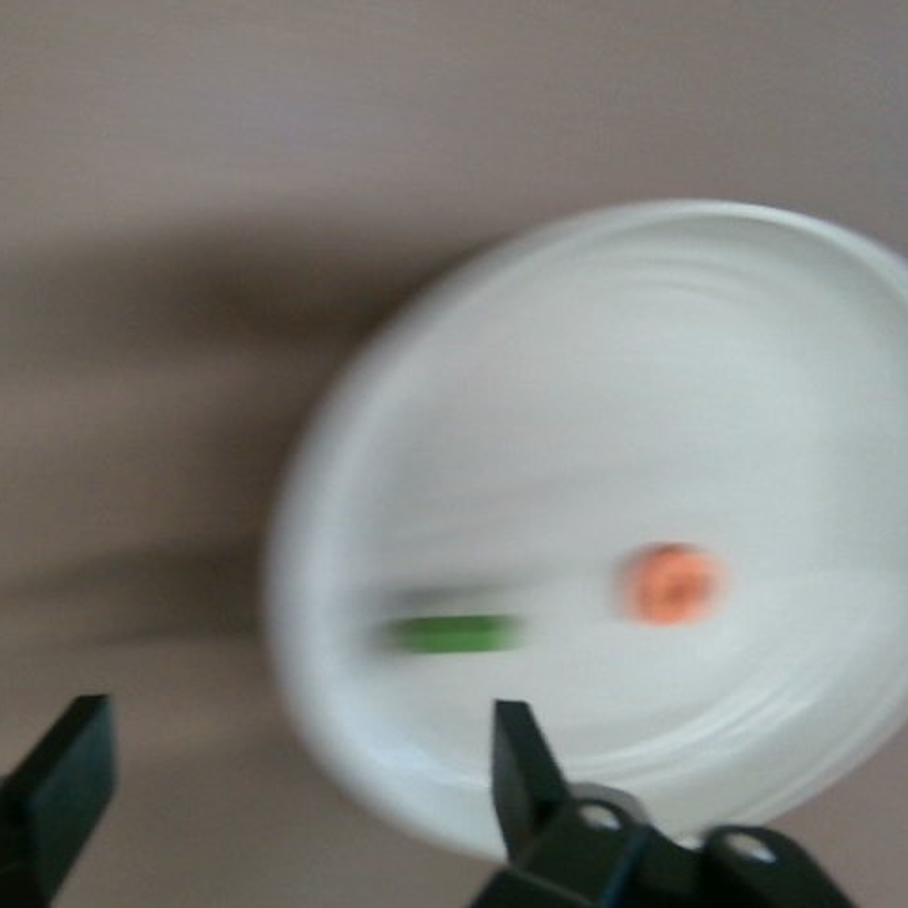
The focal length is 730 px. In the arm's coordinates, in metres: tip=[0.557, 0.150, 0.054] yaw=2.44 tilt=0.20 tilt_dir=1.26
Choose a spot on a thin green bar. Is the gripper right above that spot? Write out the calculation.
Thin green bar: pixel (453, 632)
Where the gripper would land: (304, 638)
Offset right in the picture ≈ 0.044 m
Offset up in the picture ≈ -0.009 m
Picture right, in the arm's axes = (cos(yaw), sin(yaw)) = (cos(2.44), sin(2.44)) = (-0.764, 0.645)
Picture up, in the arm's axes = (-sin(yaw), cos(yaw)) = (-0.645, -0.764)
Move = offset right × picture right + offset up × picture up = 0.044 × (-0.764, 0.645) + (-0.009) × (-0.645, -0.764) = (-0.028, 0.035) m
New position = tip + move = (0.557, 0.150) + (-0.028, 0.035) = (0.529, 0.185) m
Length of the move = √((-0.028)² + 0.035²) = 0.045 m
Lined up (within 0.02 m)? 0.045 ≥ 0.02, so no
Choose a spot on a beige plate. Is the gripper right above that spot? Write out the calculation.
Beige plate: pixel (806, 339)
Where the gripper would land: (304, 638)
Offset right in the picture ≈ 0.139 m
Offset up in the picture ≈ 0.076 m
Picture right, in the arm's axes = (cos(yaw), sin(yaw)) = (cos(2.44), sin(2.44)) = (-0.764, 0.645)
Picture up, in the arm's axes = (-sin(yaw), cos(yaw)) = (-0.645, -0.764)
Move = offset right × picture right + offset up × picture up = 0.139 × (-0.764, 0.645) + 0.076 × (-0.645, -0.764) = (-0.155, 0.032) m
New position = tip + move = (0.557, 0.150) + (-0.155, 0.032) = (0.402, 0.182) m
Length of the move = √((-0.155)² + 0.032²) = 0.158 m
Lined up (within 0.02 m)? 0.158 ≥ 0.02, so no
